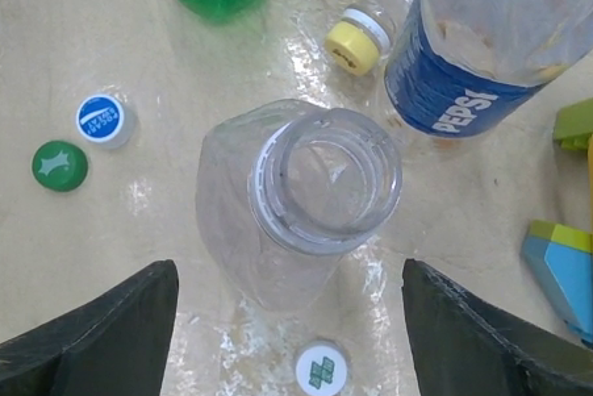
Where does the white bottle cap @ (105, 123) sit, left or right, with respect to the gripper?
Left

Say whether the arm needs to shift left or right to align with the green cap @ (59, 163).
Left

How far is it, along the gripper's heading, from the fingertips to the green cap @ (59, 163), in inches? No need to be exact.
5 inches

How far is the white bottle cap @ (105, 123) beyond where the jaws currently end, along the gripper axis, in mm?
148 millimeters

